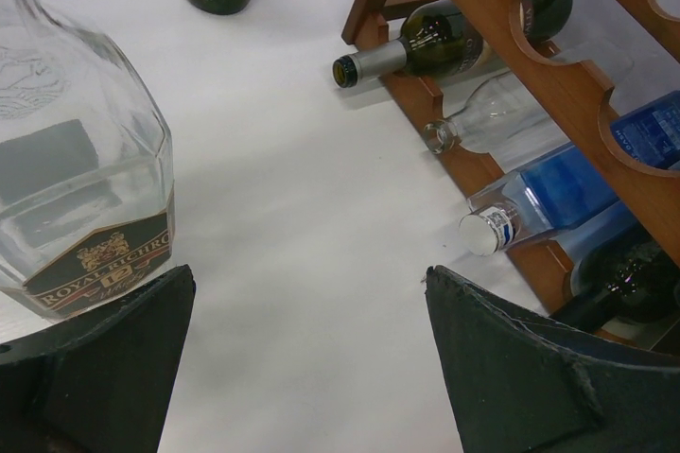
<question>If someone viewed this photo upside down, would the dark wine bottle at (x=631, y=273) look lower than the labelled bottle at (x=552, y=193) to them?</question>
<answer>no</answer>
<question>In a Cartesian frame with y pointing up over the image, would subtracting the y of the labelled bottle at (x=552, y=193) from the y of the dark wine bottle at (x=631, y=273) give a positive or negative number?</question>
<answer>negative</answer>
